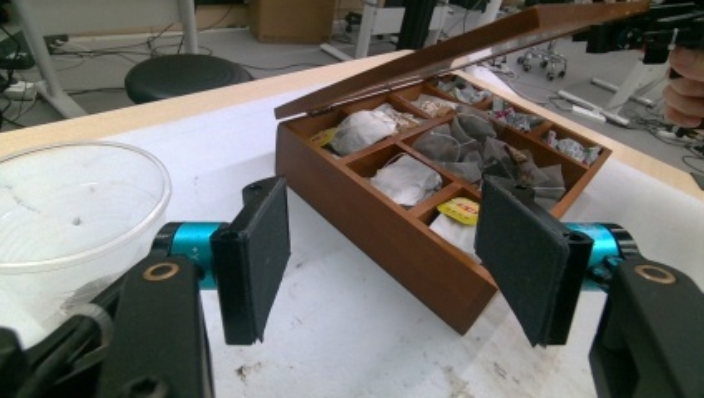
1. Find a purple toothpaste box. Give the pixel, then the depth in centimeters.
I can't spot any purple toothpaste box.
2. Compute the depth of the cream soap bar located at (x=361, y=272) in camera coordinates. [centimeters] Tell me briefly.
I can't find the cream soap bar in this picture.
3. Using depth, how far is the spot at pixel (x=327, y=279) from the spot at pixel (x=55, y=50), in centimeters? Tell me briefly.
About 231.9 cm apart.
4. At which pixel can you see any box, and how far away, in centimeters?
(x=374, y=241), 24.7 cm
